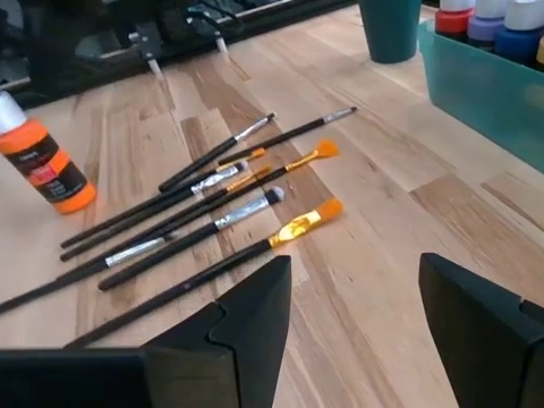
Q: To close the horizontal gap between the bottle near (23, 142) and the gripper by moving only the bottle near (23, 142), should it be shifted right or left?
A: Right
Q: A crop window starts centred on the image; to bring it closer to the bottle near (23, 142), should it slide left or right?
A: Left
